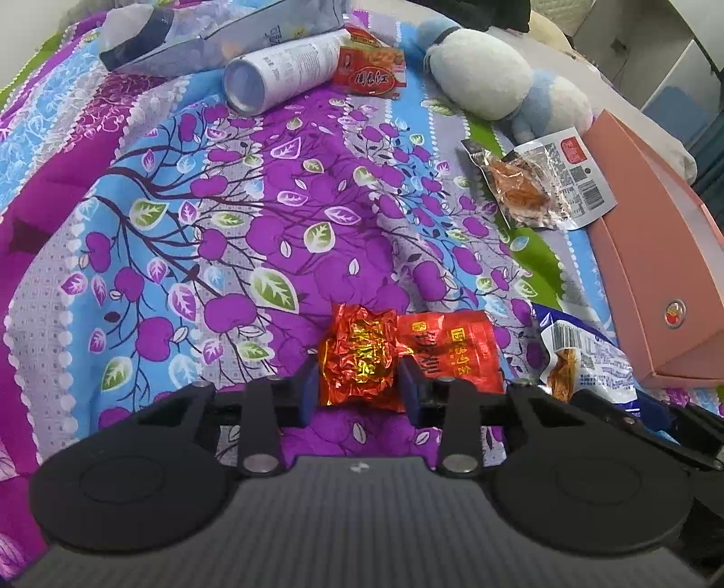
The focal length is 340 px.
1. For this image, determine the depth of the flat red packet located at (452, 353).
~15 cm
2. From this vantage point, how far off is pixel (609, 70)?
~139 cm
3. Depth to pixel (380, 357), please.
~15 cm
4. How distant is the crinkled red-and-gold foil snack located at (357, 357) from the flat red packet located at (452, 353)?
~5 cm
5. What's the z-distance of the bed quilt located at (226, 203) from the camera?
~19 cm
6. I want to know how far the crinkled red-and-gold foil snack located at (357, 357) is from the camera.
~15 cm
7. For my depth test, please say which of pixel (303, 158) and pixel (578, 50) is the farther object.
pixel (578, 50)
